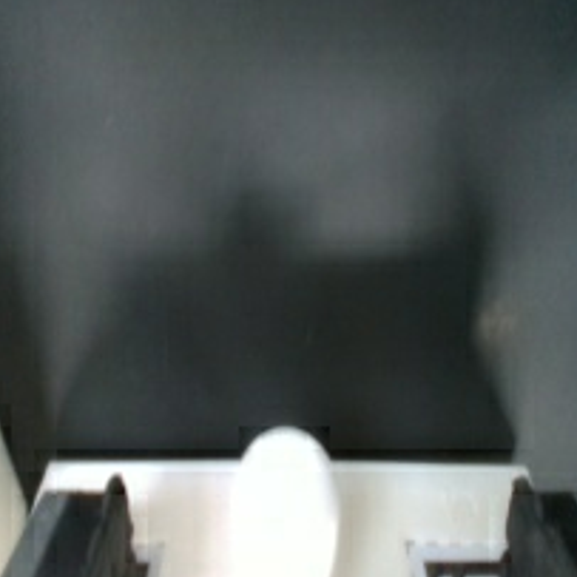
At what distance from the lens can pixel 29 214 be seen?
0.100 metres

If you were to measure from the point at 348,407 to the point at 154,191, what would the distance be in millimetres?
58

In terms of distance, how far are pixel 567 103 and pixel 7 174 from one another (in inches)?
4.70

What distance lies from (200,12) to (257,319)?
42 mm

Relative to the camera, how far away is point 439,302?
0.109 metres

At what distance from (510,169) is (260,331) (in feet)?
0.198

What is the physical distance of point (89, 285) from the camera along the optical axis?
106mm

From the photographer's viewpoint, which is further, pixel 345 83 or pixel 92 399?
pixel 92 399

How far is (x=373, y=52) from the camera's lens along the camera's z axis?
0.091m

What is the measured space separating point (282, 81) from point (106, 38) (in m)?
0.035

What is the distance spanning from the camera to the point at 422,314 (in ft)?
0.360

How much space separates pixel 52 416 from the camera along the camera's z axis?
118 millimetres

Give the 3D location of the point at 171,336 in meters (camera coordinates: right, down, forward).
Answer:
(-0.029, 0.007, 0.111)

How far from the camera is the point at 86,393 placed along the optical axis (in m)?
0.116

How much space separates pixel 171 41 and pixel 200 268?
30 mm

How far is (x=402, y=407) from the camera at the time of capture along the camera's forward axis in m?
0.119

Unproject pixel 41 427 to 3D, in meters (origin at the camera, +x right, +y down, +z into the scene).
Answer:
(-0.065, 0.021, 0.119)

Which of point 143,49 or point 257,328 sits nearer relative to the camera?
point 143,49

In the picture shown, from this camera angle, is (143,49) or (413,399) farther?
(413,399)

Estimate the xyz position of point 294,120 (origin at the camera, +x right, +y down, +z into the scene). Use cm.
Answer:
(0.1, -2.0, 9.5)

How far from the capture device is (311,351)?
11.3 centimetres
